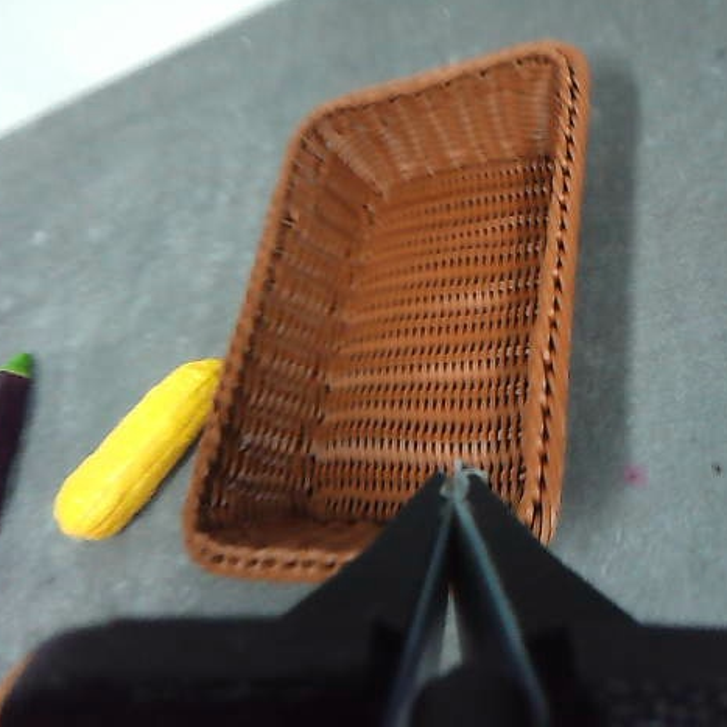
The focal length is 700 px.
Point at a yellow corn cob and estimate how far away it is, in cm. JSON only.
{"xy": [112, 484], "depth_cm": 42.0}
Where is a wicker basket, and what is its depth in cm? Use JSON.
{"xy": [403, 337], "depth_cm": 40.0}
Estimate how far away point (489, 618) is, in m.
0.090
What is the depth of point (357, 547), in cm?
30.2
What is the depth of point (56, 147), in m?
0.711
